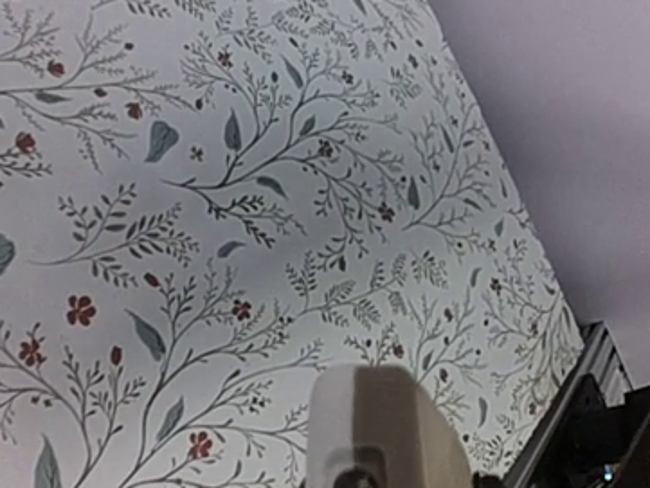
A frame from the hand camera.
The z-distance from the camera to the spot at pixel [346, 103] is 51.7 cm.
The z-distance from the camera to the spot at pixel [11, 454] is 25.0 cm.
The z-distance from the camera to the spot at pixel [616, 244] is 71.5 cm.
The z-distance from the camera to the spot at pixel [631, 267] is 71.4 cm.
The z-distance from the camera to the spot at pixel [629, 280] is 72.0 cm.
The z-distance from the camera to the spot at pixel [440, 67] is 66.6 cm.
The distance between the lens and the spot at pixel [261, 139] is 43.0 cm.
